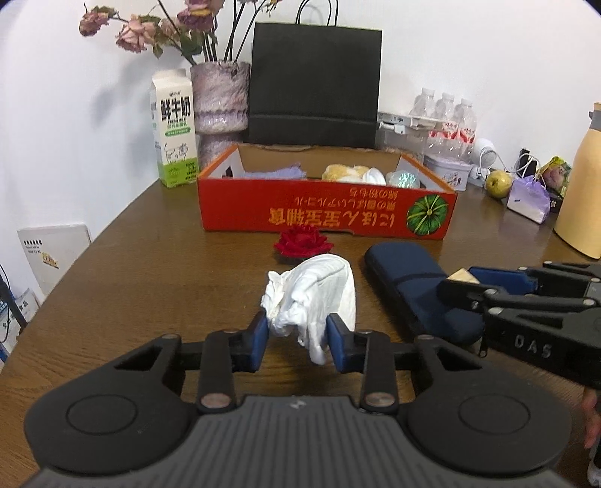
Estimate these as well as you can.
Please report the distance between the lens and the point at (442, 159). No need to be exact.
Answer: Roughly 55cm
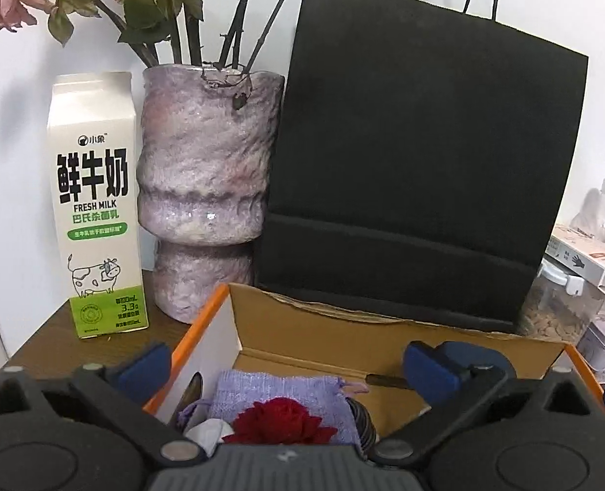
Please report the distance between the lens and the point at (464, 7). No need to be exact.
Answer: Roughly 30cm
